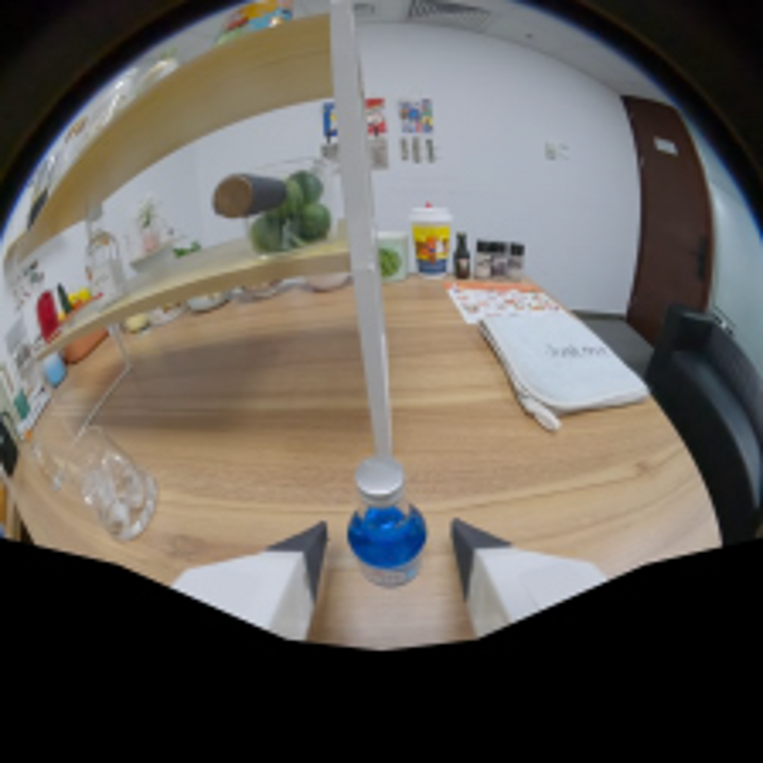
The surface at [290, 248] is 16.3 cm above the table.
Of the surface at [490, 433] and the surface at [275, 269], the surface at [490, 433] is lower.
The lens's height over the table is 19.0 cm.
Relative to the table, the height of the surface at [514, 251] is 6.6 cm.
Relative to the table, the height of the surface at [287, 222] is 18.0 cm.
